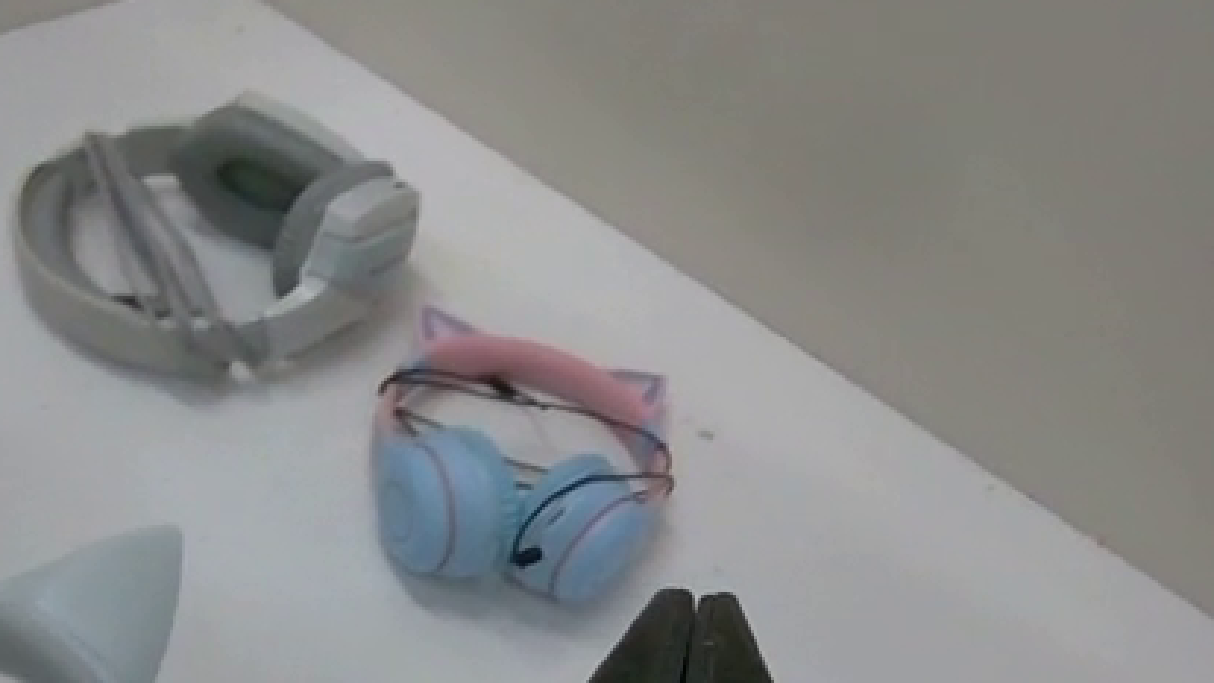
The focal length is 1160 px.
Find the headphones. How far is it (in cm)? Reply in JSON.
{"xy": [274, 177], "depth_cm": 71.8}
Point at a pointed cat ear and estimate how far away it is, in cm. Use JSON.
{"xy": [435, 323], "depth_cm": 72.8}
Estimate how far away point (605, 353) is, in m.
0.81
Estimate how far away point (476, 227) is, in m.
0.85
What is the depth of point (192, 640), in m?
0.56
